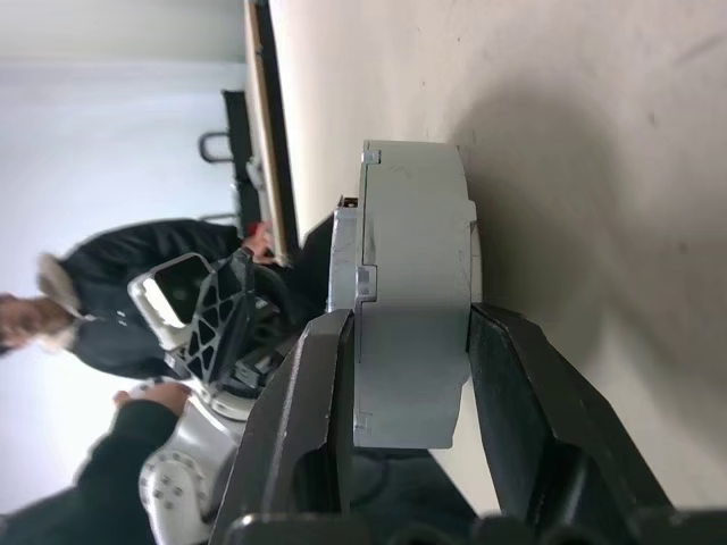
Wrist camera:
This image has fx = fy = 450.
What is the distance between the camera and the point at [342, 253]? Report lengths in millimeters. Approx. 104 mm.
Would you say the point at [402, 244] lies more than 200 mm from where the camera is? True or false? False.
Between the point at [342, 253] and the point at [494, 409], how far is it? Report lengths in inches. Approx. 1.8 in.
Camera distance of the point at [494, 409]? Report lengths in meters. Approx. 0.081 m.
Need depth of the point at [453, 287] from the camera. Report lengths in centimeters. Approx. 9.7 cm.
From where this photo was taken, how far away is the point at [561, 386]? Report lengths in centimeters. Approx. 6.8 cm.
